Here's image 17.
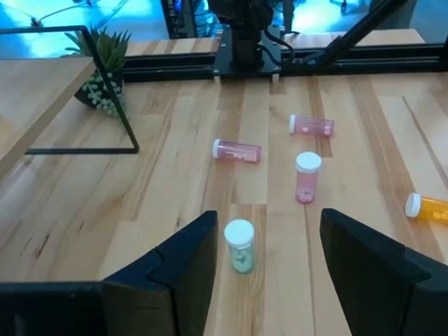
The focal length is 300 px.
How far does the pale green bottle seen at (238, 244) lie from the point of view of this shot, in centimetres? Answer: 26.0
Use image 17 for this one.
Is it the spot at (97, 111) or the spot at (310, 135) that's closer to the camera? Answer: spot at (310, 135)
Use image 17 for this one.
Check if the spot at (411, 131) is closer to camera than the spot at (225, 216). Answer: No
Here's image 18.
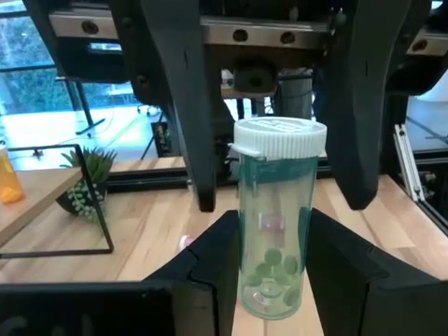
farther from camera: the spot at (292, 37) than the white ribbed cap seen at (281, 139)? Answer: Yes
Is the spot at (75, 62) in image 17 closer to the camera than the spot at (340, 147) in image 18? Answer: No
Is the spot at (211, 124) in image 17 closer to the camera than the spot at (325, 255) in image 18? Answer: No
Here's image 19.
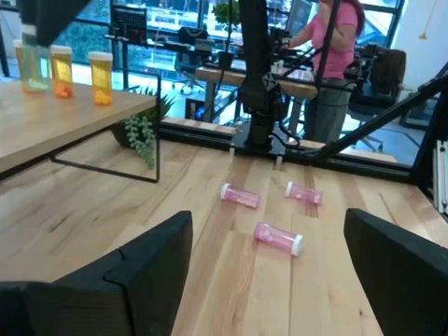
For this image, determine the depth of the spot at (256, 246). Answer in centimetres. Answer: 39.7
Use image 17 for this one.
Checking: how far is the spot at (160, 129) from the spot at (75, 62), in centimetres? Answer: 16.7
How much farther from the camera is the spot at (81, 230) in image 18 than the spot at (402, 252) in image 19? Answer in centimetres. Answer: 48.0
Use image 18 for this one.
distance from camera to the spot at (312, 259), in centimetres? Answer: 8.9
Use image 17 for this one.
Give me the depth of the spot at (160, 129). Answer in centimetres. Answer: 48.8
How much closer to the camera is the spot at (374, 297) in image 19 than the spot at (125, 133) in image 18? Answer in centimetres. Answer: 371.1
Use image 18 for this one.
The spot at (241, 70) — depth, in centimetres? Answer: 14.7
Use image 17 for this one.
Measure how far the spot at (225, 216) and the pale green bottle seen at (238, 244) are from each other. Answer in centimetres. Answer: 9.6
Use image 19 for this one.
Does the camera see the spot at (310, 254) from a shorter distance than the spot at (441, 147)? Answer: Yes
